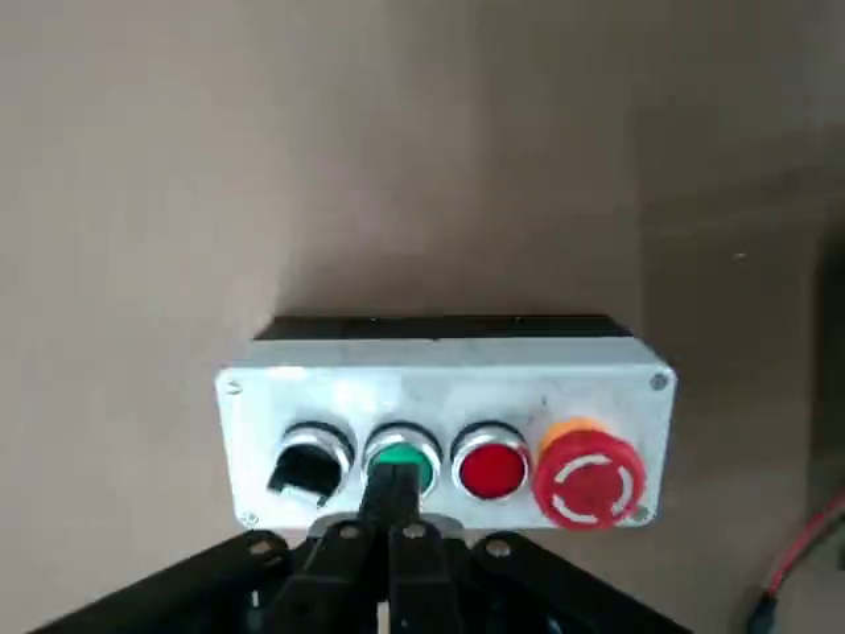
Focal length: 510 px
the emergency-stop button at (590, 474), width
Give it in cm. Roughly 3.8 centimetres.
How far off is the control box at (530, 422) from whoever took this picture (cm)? Roughly 18.9 centimetres.
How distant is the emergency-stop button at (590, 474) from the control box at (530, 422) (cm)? roughly 2.8 centimetres
